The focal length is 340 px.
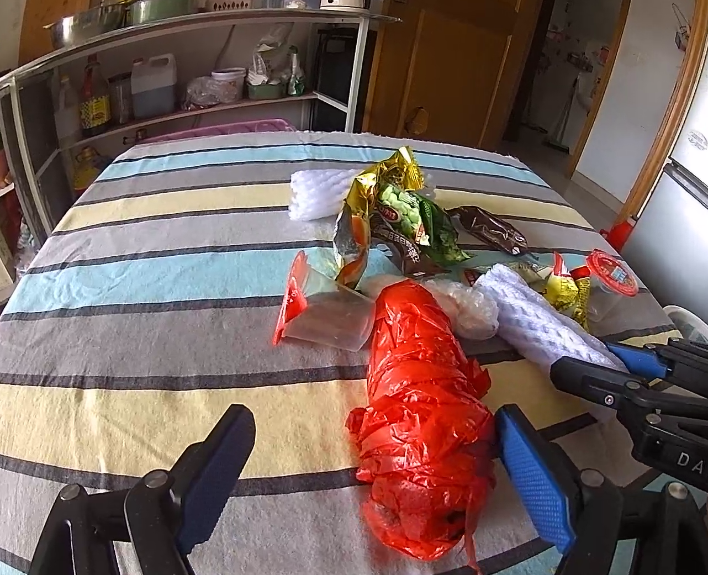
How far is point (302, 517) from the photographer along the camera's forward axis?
0.107 meters

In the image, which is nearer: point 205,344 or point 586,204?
point 205,344

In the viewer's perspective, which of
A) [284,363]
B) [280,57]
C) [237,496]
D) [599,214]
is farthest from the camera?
[599,214]

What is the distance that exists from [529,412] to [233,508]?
0.148 meters

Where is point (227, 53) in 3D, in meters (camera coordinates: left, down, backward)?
(0.491, -0.895, -1.002)

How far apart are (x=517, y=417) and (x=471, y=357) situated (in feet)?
0.268

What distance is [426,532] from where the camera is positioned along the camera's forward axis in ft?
0.260

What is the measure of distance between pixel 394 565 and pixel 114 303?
0.674ft

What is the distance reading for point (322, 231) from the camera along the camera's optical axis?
0.246 metres

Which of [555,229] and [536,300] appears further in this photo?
[555,229]

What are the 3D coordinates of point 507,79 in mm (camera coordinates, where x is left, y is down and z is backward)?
(-691, -992, -1249)

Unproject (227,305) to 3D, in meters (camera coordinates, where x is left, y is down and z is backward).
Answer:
(0.072, 0.009, -0.184)

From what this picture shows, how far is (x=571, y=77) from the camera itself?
2.530 meters

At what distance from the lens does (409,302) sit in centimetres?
13.9

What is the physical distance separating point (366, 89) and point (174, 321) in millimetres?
1191

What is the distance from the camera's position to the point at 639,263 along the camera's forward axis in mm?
619

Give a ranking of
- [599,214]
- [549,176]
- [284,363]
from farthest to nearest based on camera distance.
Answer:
[549,176] > [599,214] > [284,363]

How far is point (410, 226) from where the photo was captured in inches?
8.00

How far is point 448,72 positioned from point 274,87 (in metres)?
0.672

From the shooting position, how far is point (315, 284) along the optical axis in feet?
0.495

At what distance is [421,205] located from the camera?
0.201m

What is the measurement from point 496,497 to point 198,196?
0.306 m
